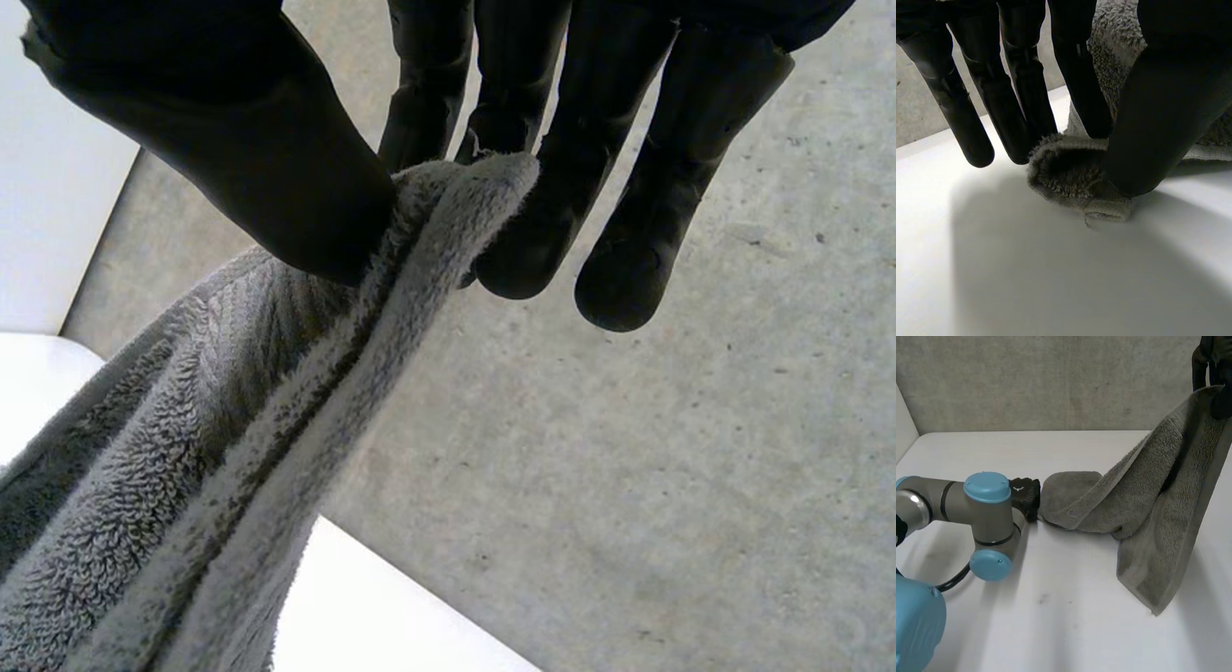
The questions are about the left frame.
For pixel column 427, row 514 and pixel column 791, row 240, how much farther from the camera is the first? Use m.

0.110

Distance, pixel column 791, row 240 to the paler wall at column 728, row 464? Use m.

0.260

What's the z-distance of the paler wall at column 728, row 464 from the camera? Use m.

0.617

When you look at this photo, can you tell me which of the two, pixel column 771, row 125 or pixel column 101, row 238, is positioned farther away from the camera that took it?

pixel column 101, row 238

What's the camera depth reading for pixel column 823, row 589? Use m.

0.582

